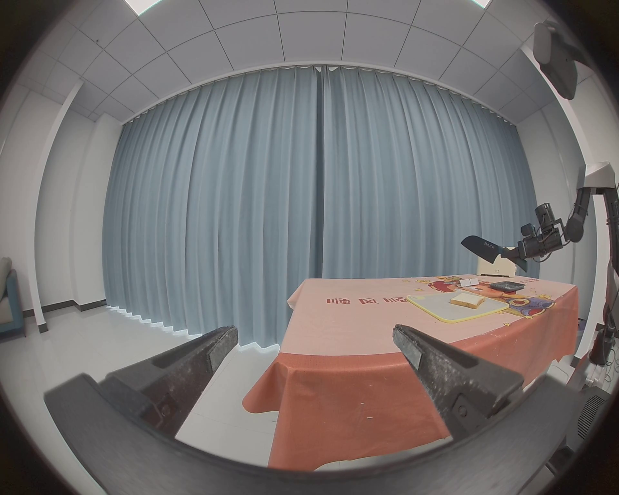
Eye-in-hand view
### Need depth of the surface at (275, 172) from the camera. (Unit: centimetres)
That's 128 centimetres.

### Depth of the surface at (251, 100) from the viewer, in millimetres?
The surface at (251, 100) sits about 1274 millimetres away.

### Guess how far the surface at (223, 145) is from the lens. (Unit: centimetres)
128 centimetres.

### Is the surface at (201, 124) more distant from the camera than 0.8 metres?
yes

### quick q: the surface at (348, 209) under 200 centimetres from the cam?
yes

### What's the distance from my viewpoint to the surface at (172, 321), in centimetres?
It's 131 centimetres away.

